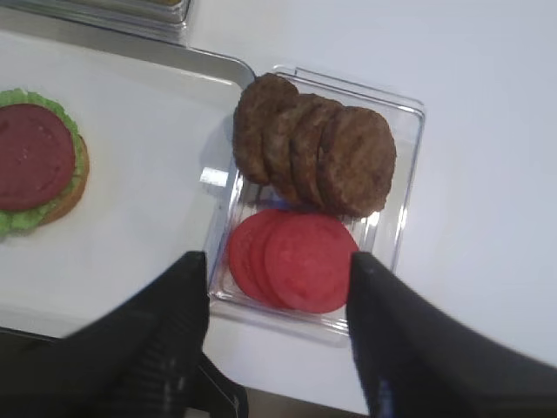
Operator: Distance, please: fingertips to the ruffled green lettuce leaf at pixel (12, 221).
A: 0.173 m
B: 0.284 m
C: 0.468 m
D: 0.769 m
Robot: B
